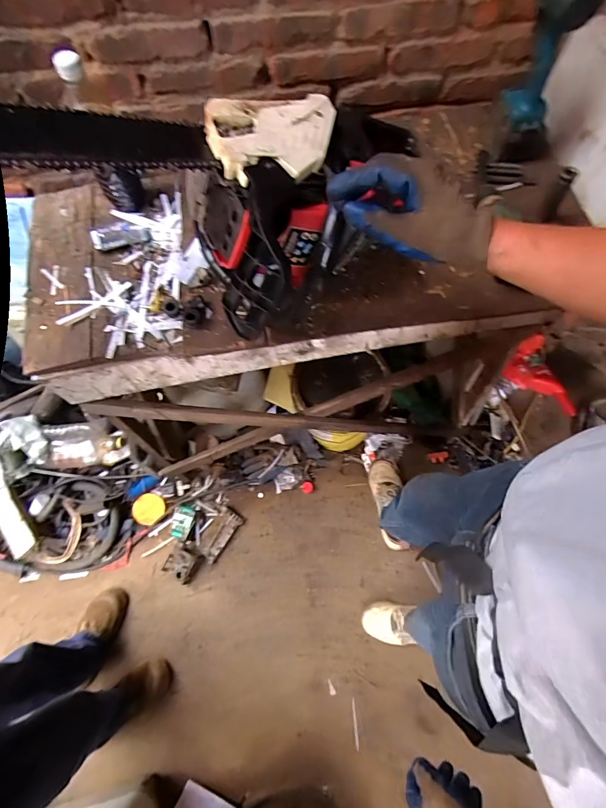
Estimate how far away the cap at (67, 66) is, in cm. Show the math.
Edges: (67, 48), (67, 83)
Physical size ≈ 4.8 cm
Size in the image = 83 - 48 = 35 px
Focal length ≈ 400 px
Distance = focal length * physical size / size in the image = 400 * 4.8 / 35 = 54.9 cm
